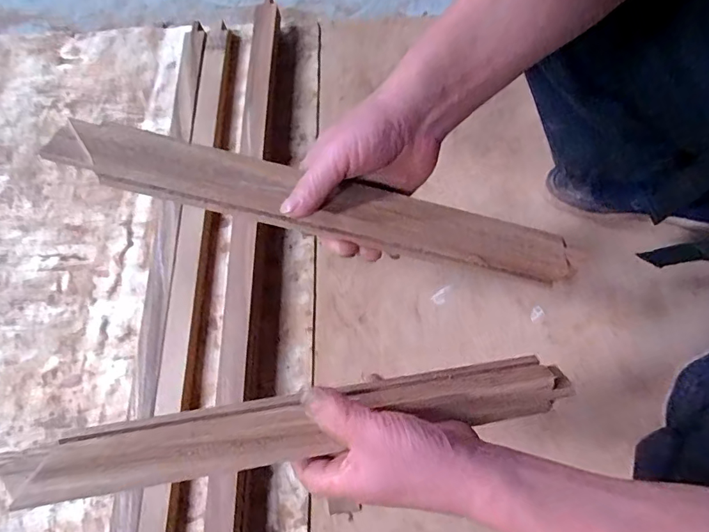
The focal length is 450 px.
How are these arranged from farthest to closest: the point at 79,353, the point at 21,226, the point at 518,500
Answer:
the point at 21,226, the point at 79,353, the point at 518,500

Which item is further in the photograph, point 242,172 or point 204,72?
point 204,72

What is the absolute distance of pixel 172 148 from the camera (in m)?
0.323

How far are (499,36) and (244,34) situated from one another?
655 millimetres

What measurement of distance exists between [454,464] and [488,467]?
2.1cm

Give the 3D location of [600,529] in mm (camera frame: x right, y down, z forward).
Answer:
(138, 148, 246)

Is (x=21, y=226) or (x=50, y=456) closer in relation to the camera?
(x=50, y=456)

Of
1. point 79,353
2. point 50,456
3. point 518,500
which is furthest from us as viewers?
point 79,353

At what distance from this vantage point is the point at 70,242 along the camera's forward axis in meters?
0.731

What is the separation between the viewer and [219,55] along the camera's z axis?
2.595 feet

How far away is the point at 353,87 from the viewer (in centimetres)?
77.4

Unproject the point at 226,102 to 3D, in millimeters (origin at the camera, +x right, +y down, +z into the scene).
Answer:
(-219, -282, 790)

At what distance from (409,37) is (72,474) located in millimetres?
793

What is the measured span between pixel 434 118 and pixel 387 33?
22.90 inches

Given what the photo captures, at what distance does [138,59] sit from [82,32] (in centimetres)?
15.3

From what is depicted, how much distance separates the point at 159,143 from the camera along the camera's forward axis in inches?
12.69

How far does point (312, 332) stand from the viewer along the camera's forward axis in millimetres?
660

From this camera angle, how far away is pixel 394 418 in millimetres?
289

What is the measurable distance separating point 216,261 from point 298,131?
24.8cm

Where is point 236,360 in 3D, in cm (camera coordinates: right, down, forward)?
(-15.4, 12.4, 60.0)

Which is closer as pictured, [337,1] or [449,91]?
[449,91]

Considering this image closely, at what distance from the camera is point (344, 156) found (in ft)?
0.976

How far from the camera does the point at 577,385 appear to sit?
1.985ft
